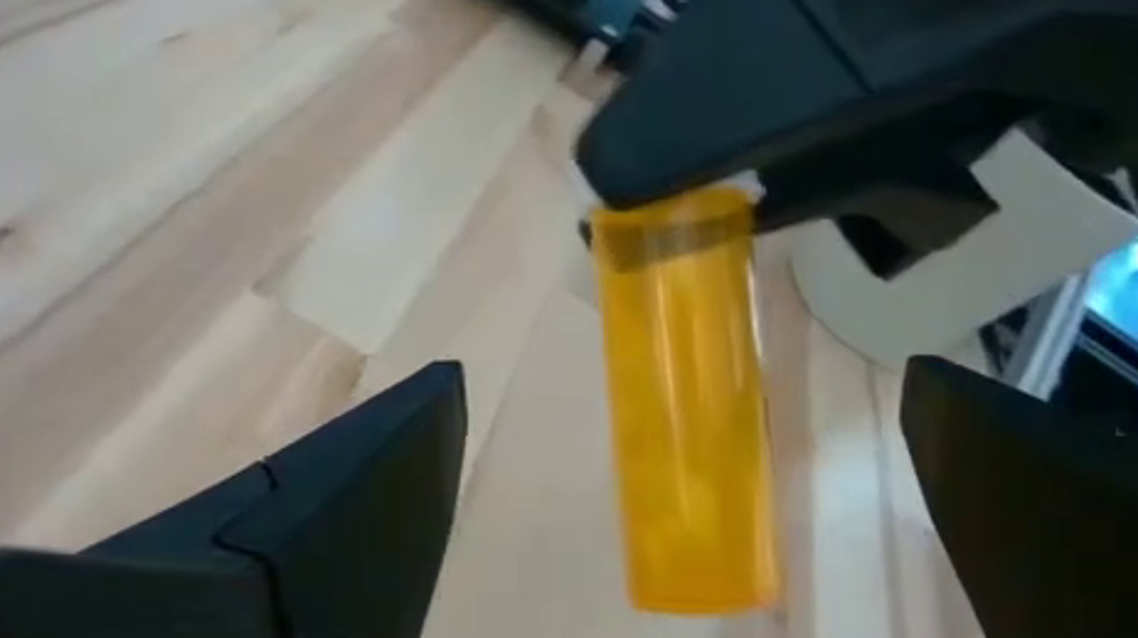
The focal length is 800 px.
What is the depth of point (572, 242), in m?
0.354
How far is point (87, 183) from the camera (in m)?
0.243
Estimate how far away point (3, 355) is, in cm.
19.7
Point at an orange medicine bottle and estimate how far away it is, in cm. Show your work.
Location: (671, 247)
Edges: (670, 201), (701, 611)
Apparent size = sqrt((701 - 670)**2 + (611 - 201)**2) = 411 px
Actual size ~ 5.4 cm
Depth = focal length * actual size / apparent size = 800 * 5.4 / 411 = 10.5 cm
